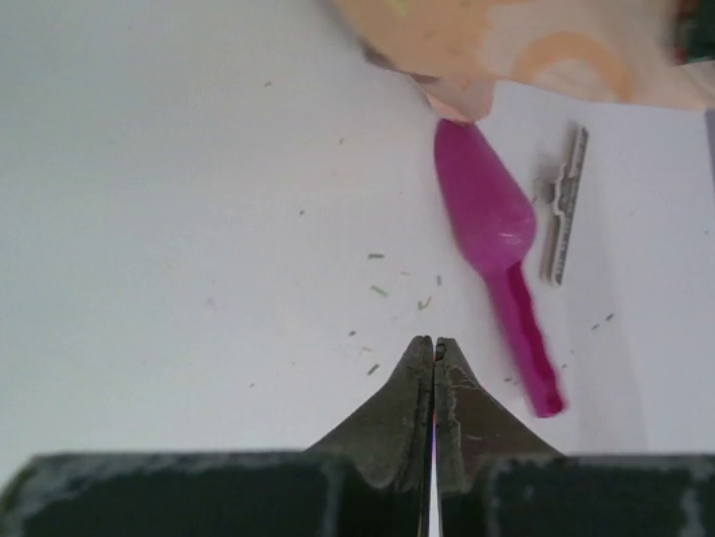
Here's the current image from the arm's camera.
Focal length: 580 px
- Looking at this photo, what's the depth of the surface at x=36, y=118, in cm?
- The camera is 29.7 centimetres from the surface at x=36, y=118.
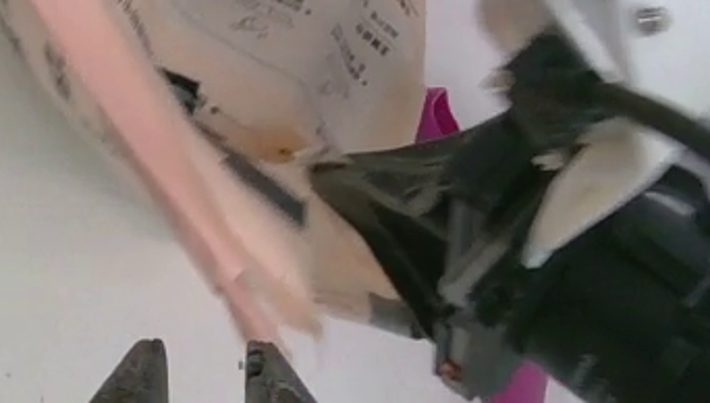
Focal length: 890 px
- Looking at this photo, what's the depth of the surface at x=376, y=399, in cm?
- The camera is 45.4 centimetres from the surface at x=376, y=399.
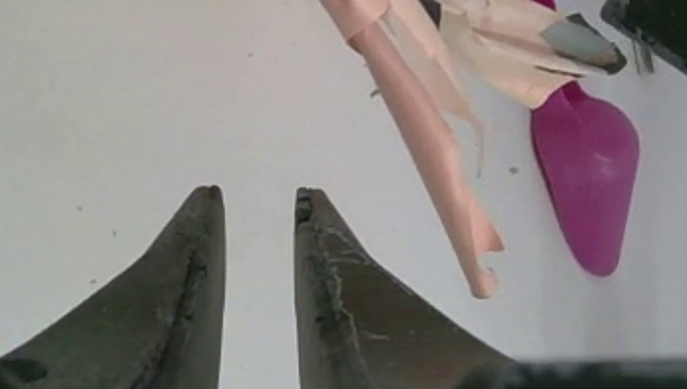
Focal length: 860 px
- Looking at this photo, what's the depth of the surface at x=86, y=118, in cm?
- The camera is 28.6 centimetres from the surface at x=86, y=118.
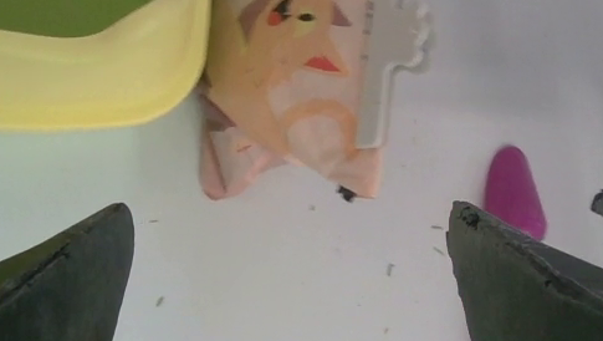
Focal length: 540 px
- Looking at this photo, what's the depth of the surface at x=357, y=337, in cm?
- The camera is 47.3 centimetres from the surface at x=357, y=337.
